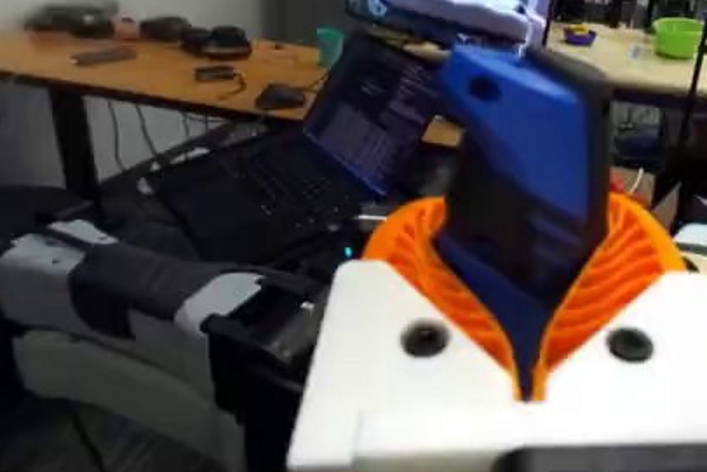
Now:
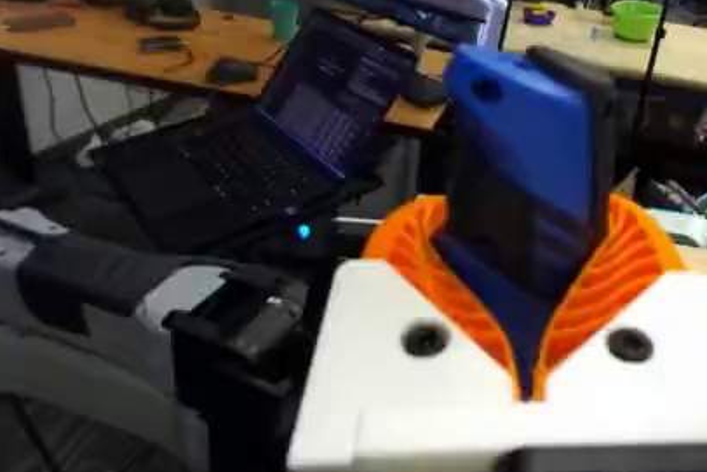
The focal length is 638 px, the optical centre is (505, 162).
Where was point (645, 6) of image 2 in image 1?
[687, 23]
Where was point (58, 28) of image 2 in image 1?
[121, 61]
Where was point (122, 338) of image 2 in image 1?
[164, 342]
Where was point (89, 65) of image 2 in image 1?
[149, 94]
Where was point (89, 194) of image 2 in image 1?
[151, 221]
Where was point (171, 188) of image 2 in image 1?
[220, 208]
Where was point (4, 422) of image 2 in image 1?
[68, 438]
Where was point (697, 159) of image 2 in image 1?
out of view
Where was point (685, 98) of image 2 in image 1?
out of view
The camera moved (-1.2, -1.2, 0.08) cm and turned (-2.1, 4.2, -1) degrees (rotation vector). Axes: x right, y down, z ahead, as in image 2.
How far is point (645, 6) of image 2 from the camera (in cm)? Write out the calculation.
Same point in image 1: (687, 23)
Lens distortion: small
With the camera's turn undone = (687, 23) rotated by (2.1, -4.2, 1) degrees = (641, 4)
Disparity in x = 641 - 645 = -4 px, too small to triangulate
Estimated depth ≈ 289.2 cm
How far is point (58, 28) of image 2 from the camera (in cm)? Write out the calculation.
Same point in image 1: (121, 61)
Lens distortion: small
With the camera's turn undone = (121, 61) rotated by (2.1, -4.2, 1) degrees = (53, 24)
Disparity in x = 53 - 58 = -5 px, too small to triangulate
Estimated depth ≈ 170.7 cm
